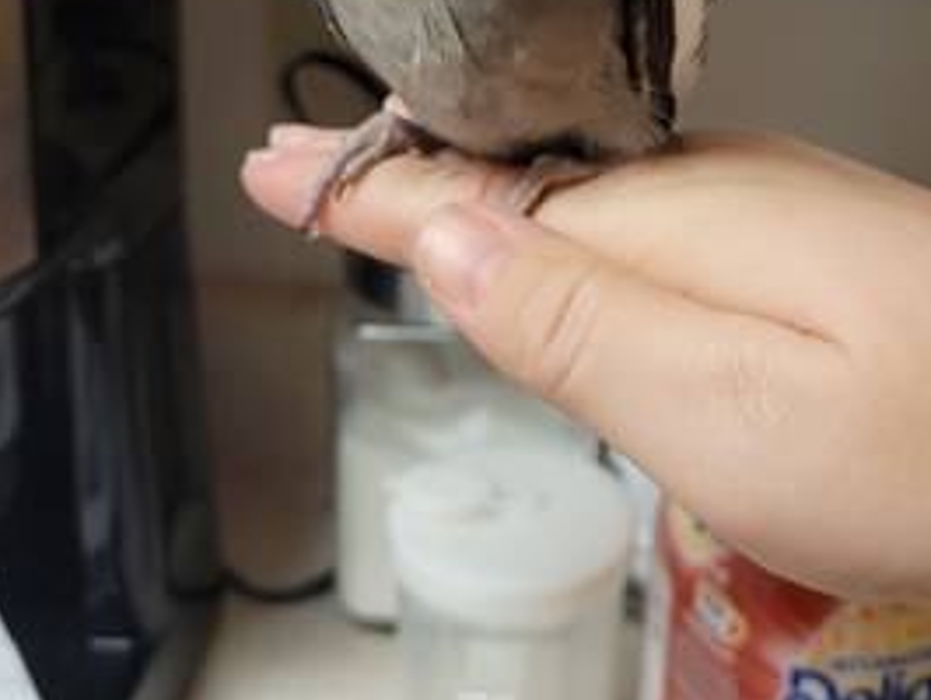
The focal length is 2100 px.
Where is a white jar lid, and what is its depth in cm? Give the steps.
Location: (509, 537)
Opposite edges: (393, 537), (628, 533)
Apparent size = √((628 - 393)² + (537 - 533)²) = 235 px
Physical size ≈ 6.8 cm
Depth = focal length · physical size / apparent size = 2100 · 6.8 / 235 = 60.8 cm
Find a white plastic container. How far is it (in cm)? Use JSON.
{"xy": [509, 673], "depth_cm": 61.6}
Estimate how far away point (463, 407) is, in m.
0.725
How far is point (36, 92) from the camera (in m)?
0.585
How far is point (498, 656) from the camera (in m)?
0.612
